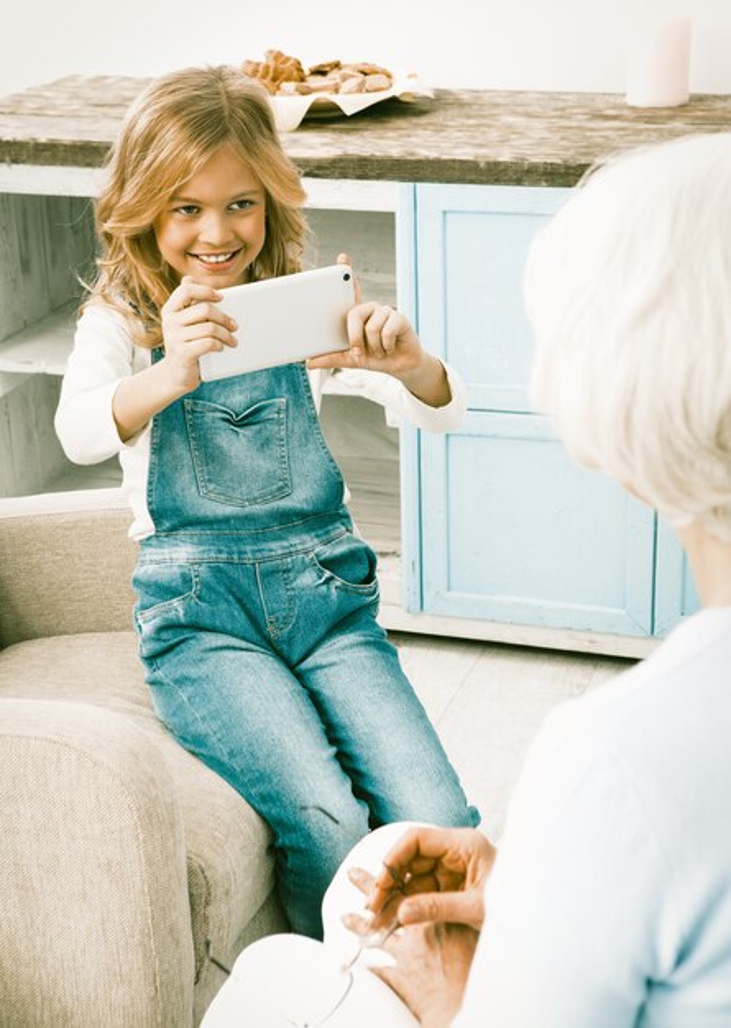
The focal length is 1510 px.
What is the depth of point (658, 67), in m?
2.76
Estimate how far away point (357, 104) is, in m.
2.71
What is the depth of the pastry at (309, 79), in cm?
281.6
